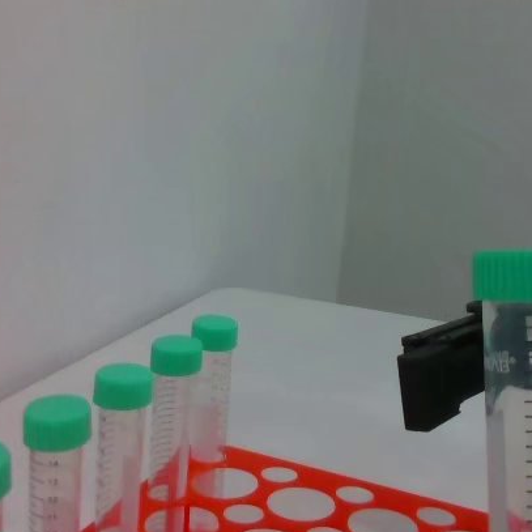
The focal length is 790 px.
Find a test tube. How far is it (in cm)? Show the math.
Location: (58, 420)
Opposite edges: (29, 466), (81, 466)
Size in the image = 81 - 29 = 52 px
Actual size ≈ 1.6 cm
Distance = focal length * actual size / size in the image = 790 * 1.6 / 52 = 24.3 cm
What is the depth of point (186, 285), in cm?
65.5
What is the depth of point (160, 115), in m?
0.583
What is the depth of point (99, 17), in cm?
50.6
